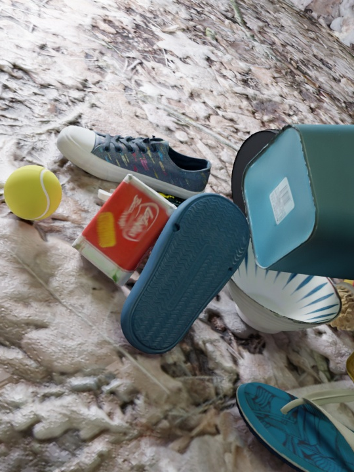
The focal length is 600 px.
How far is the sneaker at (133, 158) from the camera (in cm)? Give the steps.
Opposite edges: (57, 140), (208, 177)
True size across the line of sight ~ 23.3 cm
Size in the image = sqrt((208 - 57)**2 + (177 - 140)**2) = 155 px
Depth = focal length * true size / size in the image = 600 * 23.3 / 155 = 90.2 cm
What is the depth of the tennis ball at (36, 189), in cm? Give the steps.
Opposite edges: (3, 192), (62, 192)
True size across the line of sight ~ 7.0 cm
Size in the image = 62 - 3 = 59 px
Depth = focal length * true size / size in the image = 600 * 7.0 / 59 = 71.2 cm
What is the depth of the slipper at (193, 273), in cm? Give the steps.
Opposite edges: (229, 200), (139, 350)
True size across the line of sight ~ 20.3 cm
Size in the image = sqrt((229 - 139)**2 + (350 - 200)**2) = 175 px
Depth = focal length * true size / size in the image = 600 * 20.3 / 175 = 69.6 cm
